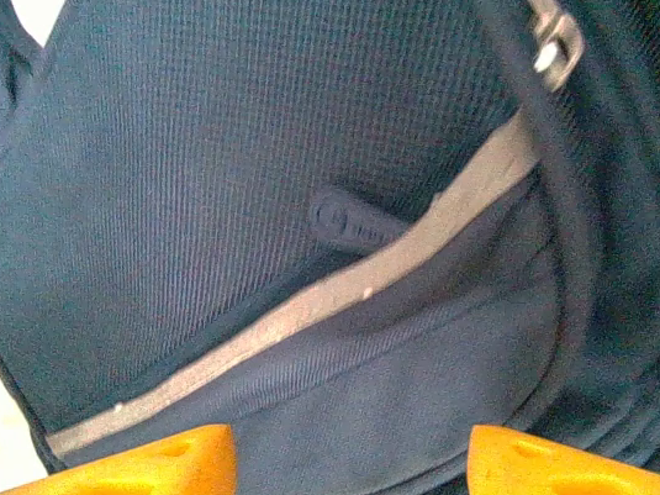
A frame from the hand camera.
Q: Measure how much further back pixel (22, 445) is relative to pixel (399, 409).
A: My estimate is 20.0 centimetres.
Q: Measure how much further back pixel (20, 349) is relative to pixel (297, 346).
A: My estimate is 7.0 centimetres.
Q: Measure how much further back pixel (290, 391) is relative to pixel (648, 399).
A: My estimate is 2.5 centimetres.
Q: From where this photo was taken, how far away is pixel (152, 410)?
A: Depth: 16.4 centimetres.
